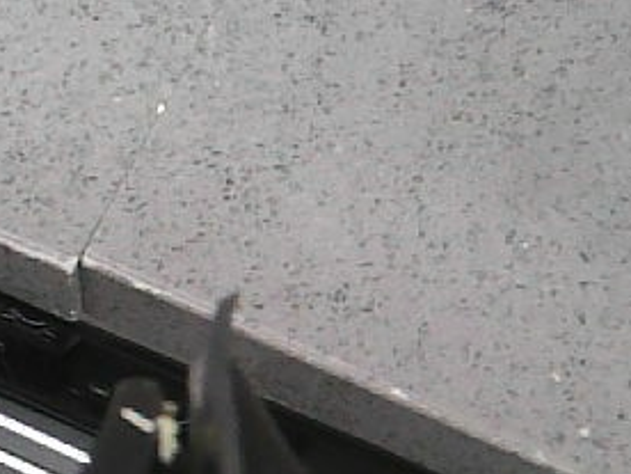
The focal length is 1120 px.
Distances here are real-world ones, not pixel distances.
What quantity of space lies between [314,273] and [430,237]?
38 mm

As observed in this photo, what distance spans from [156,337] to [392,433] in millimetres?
74

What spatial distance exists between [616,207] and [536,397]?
69mm

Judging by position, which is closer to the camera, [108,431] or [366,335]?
[108,431]

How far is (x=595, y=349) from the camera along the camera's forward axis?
332mm

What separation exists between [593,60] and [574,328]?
0.10 meters

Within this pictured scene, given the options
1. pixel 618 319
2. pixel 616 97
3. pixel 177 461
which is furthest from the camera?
pixel 616 97

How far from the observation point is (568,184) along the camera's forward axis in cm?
35.6

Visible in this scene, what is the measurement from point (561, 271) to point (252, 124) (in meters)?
0.10

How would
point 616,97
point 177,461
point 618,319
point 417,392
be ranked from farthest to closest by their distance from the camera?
point 616,97, point 618,319, point 417,392, point 177,461

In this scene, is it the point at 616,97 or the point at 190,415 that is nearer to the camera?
the point at 190,415

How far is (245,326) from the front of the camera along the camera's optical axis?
318 millimetres

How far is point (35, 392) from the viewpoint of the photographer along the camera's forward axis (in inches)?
19.73

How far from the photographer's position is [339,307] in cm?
32.5

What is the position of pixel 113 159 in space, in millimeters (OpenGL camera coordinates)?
(-61, 23, -335)

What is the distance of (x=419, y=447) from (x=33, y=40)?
0.17 meters

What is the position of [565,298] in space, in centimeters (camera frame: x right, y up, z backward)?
(7.1, -1.7, -33.8)

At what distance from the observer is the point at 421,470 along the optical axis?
1.294ft

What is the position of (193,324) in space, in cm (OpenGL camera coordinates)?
(-3.5, -2.5, -32.5)

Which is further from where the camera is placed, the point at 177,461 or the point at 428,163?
the point at 428,163

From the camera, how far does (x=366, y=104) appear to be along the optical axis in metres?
0.36

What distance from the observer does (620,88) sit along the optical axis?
377 mm

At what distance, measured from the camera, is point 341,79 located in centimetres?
36.2
